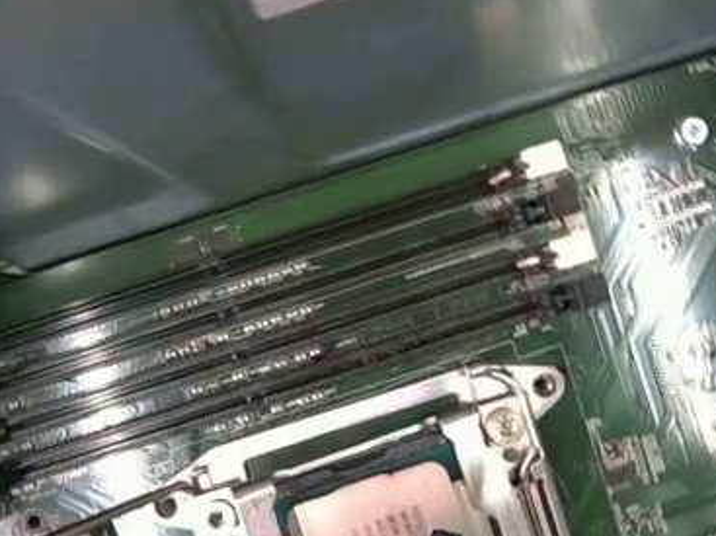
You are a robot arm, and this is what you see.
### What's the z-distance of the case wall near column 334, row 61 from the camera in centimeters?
About 10.9 cm.

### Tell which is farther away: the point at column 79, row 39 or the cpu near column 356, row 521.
The cpu near column 356, row 521.

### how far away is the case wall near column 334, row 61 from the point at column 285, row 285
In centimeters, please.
About 8.4 cm.

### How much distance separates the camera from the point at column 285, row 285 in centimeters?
About 18.4 cm.

